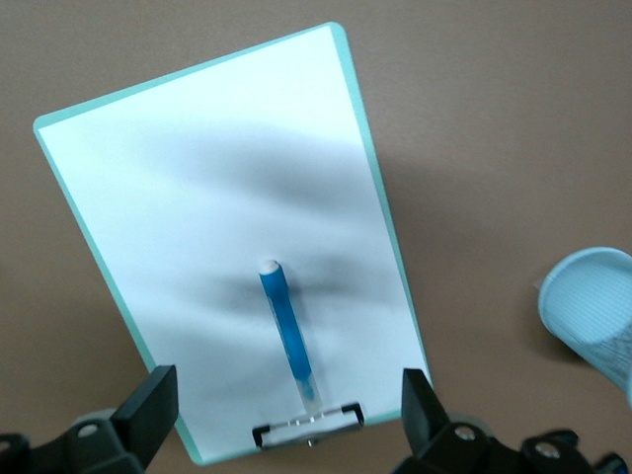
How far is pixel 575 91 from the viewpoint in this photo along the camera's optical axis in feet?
0.850

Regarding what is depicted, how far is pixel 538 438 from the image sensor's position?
0.101 metres

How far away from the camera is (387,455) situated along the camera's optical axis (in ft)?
1.115

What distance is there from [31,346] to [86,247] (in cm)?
10.2

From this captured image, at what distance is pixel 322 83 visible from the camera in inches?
10.06

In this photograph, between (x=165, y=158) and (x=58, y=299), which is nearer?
(x=165, y=158)

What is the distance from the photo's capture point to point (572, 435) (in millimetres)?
334

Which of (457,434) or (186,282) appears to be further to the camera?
(186,282)

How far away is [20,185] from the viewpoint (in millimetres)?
273

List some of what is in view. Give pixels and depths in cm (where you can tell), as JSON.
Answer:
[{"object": "clipboard", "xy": [179, 207], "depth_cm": 27.7}, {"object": "light-blue mesh cup", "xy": [592, 311]}, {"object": "blue marker", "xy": [287, 337], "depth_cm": 29.4}]

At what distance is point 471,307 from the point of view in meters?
0.302

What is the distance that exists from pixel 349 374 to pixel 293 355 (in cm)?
5.1

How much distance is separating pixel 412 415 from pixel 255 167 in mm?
194

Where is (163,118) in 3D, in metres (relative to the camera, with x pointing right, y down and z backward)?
(-0.106, -0.083, -0.261)

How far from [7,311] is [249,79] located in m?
0.262

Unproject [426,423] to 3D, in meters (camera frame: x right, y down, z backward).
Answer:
(0.033, 0.056, -0.115)

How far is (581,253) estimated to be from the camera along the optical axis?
0.941 feet

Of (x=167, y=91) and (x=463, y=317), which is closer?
(x=167, y=91)
